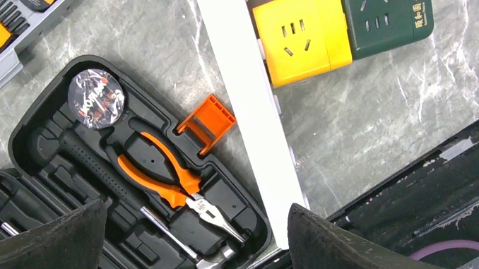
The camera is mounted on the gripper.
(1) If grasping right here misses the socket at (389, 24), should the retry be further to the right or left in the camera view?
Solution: right
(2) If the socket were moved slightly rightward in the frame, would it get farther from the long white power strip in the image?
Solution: yes
